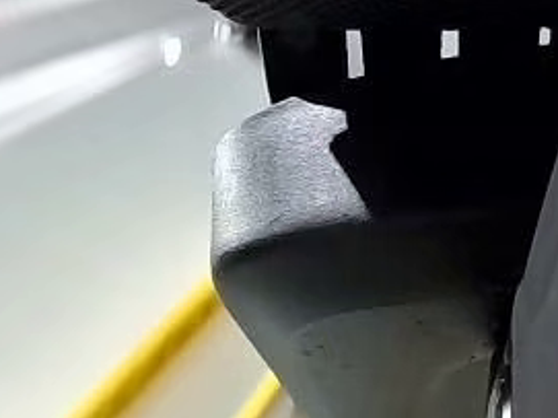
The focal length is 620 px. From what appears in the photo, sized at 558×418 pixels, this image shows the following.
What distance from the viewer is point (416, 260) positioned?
0.100 meters

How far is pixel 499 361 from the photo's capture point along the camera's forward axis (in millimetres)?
106

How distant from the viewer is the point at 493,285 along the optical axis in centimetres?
9.6

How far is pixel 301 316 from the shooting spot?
4.40 inches

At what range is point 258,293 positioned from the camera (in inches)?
4.34

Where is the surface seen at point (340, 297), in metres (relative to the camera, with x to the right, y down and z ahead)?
(0.010, 0.015, 0.107)

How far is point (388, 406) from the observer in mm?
123

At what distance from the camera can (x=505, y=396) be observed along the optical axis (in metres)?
0.097

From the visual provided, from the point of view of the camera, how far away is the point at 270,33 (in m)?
0.107

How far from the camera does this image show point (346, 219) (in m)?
0.101
